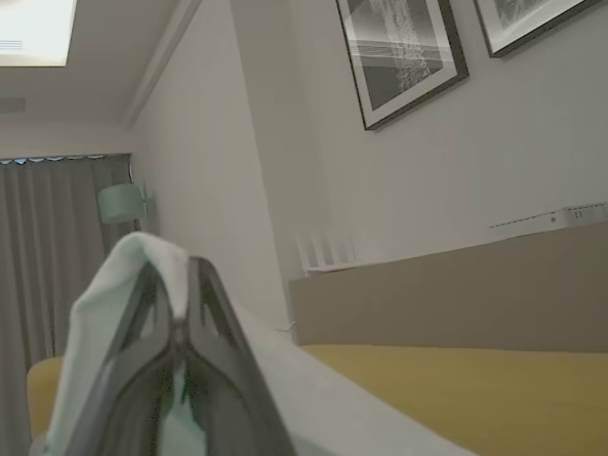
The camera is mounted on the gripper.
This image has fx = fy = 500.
[request] Compute the norm of the vector from pixel x=53, y=153 to pixel x=166, y=129. Answer in m.
[reply] Approximately 1.06 meters
[request] Compute the norm of the vector from pixel x=142, y=92 to pixel x=218, y=408. Answer in m.
[reply] Approximately 3.40 meters
[request] Compute the norm of the vector from pixel x=22, y=403 to pixel x=224, y=35. Answer in m.
[reply] Approximately 2.61 meters
[request] Tell me whether pixel x=53, y=153 is closer to the camera than pixel x=520, y=283. Answer yes or no.
[reply] No
[request] For this image, determine the depth of pixel x=224, y=35. Answer in m.
[reply] Approximately 2.16 meters
[request] how about pixel x=142, y=92, is it farther than 2.1 meters from the camera
Answer yes or no.
[reply] Yes
